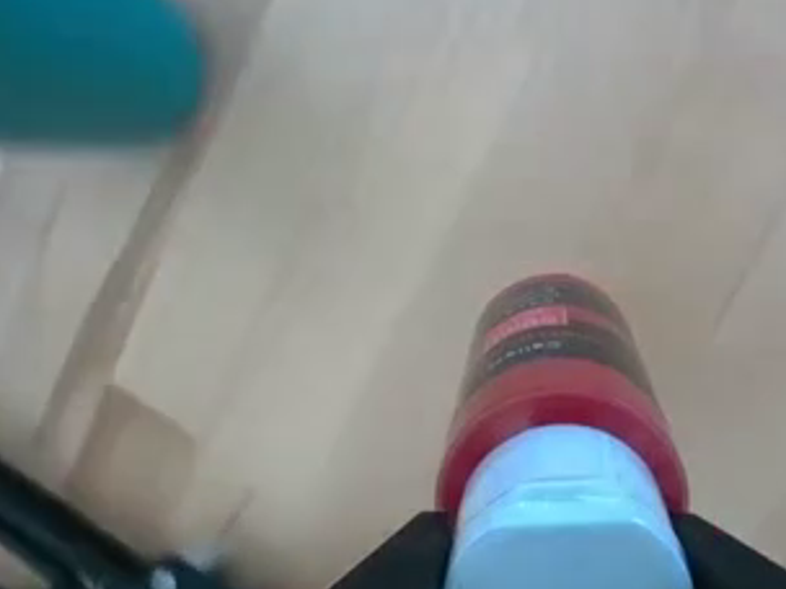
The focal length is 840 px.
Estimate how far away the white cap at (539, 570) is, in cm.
8.8
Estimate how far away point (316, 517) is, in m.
0.317
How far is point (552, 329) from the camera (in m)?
0.132
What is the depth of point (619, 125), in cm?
26.5
